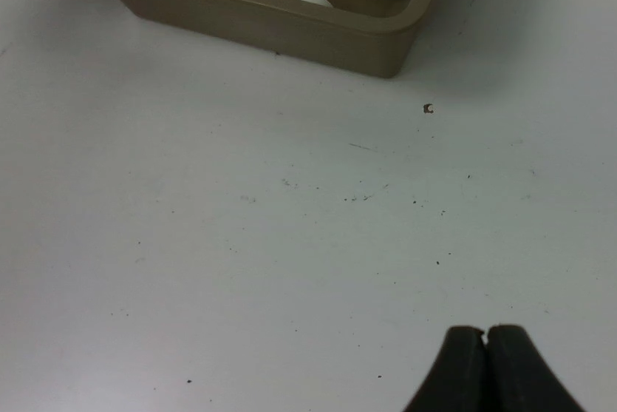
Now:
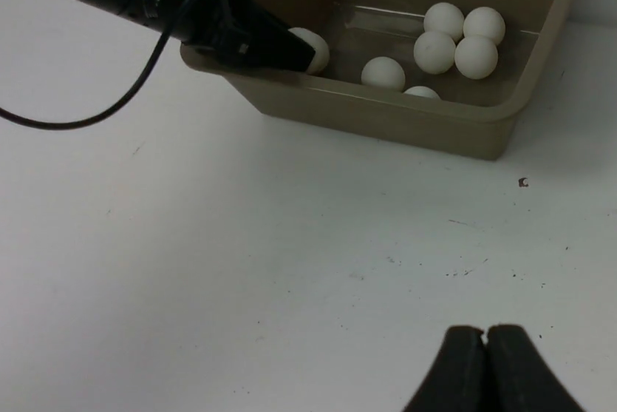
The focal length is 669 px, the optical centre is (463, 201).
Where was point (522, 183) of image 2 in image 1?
[427, 109]
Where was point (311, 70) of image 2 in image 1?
out of view
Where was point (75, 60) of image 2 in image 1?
out of view
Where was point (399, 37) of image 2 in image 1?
out of view
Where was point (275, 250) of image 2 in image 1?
[155, 168]
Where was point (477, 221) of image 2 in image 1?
[375, 143]
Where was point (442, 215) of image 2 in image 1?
[338, 136]
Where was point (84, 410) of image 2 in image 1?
out of view
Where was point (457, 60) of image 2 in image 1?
out of view
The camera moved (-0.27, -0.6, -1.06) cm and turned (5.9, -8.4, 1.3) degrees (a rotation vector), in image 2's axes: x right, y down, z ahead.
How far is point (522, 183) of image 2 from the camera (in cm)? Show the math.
In image 1: (427, 109)
Lens distortion: small
Without the rotation = (427, 109) rotated by (-5.9, 8.4, -1.3) degrees = (524, 178)
Parallax in y = 178 - 183 = -5 px, too small to triangulate
Estimated depth ≈ 56.1 cm
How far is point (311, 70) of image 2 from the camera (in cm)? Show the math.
In image 1: out of view, so can't triangulate
Estimated depth ≈ 63.0 cm
